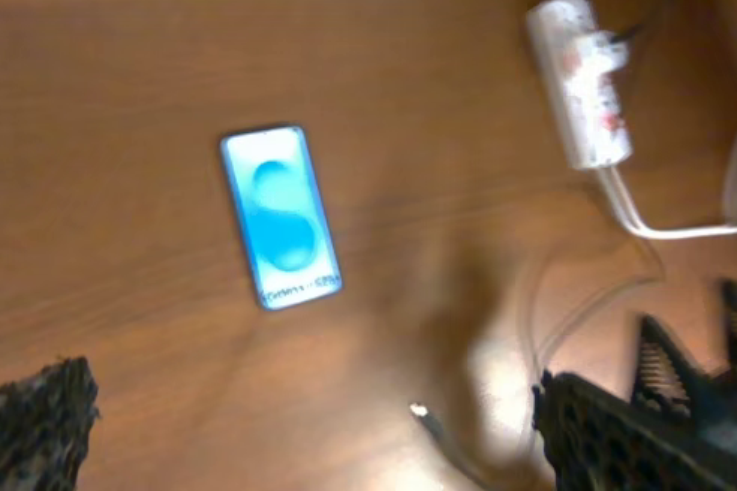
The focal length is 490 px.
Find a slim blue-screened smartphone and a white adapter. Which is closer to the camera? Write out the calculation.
Slim blue-screened smartphone: at (288, 243), depth ≈ 44.6 cm
White adapter: at (578, 51), depth ≈ 57.2 cm
Comparison: 44.6 < 57.2
Answer: slim blue-screened smartphone
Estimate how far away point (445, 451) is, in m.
0.47
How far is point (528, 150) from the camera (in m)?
0.59
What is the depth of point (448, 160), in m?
0.54
